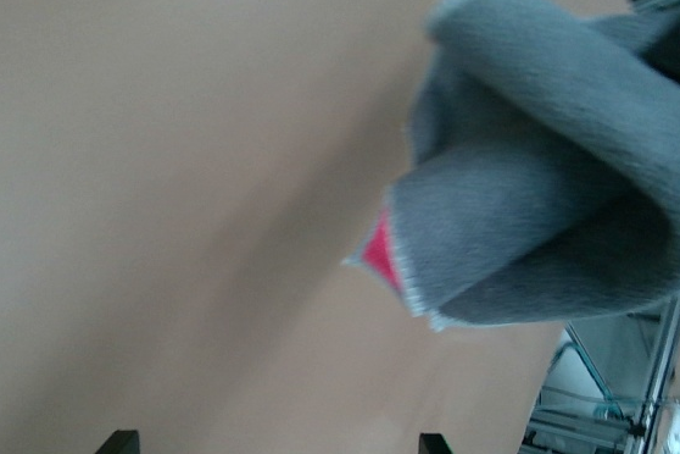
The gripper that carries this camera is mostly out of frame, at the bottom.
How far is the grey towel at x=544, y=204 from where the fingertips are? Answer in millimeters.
138
